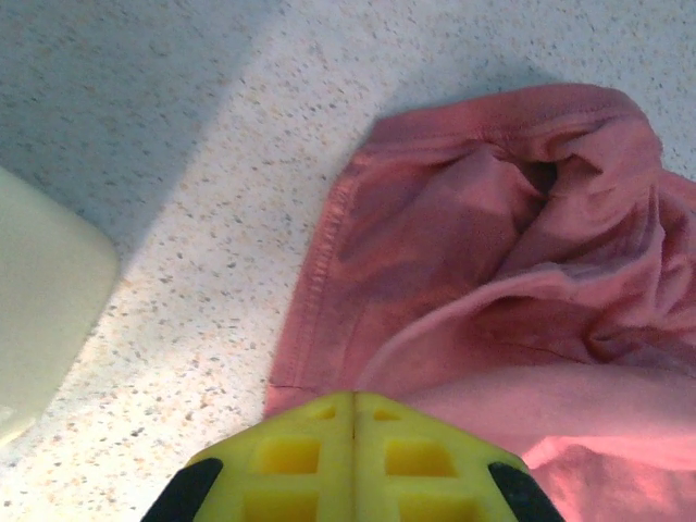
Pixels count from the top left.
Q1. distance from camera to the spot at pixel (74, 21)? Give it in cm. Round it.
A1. about 24 centimeters

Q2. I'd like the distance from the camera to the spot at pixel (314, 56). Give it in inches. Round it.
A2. about 10 inches

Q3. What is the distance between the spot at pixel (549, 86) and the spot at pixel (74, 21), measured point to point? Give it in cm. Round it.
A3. about 28 centimeters

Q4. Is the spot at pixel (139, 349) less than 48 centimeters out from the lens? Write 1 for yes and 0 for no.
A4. 1

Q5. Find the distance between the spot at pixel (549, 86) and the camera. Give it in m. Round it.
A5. about 0.24 meters

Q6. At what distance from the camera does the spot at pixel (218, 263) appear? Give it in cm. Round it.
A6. about 23 centimeters

